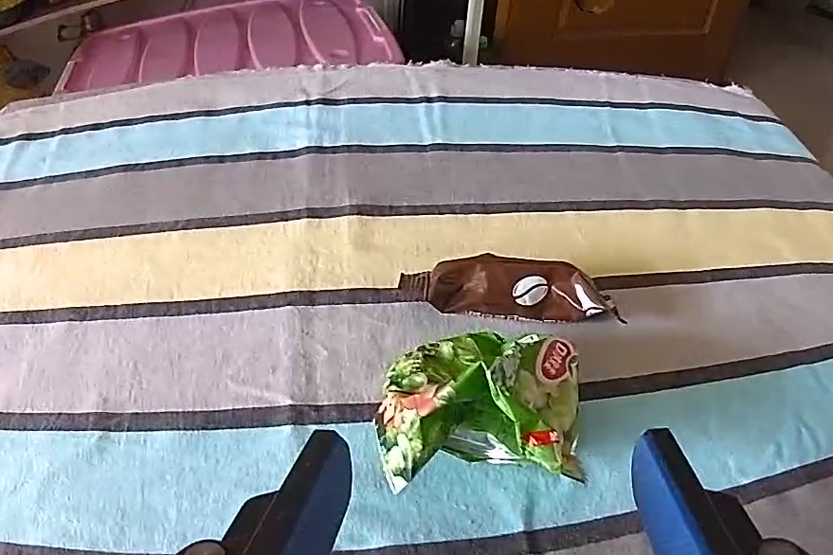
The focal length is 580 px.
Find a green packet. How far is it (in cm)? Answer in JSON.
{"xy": [489, 397], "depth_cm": 15.8}
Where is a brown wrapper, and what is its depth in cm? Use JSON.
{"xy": [541, 290], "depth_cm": 22.0}
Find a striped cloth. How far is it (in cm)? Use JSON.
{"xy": [115, 325], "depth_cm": 19.6}
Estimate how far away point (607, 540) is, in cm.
16.8
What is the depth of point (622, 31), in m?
1.257
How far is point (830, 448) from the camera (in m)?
0.199
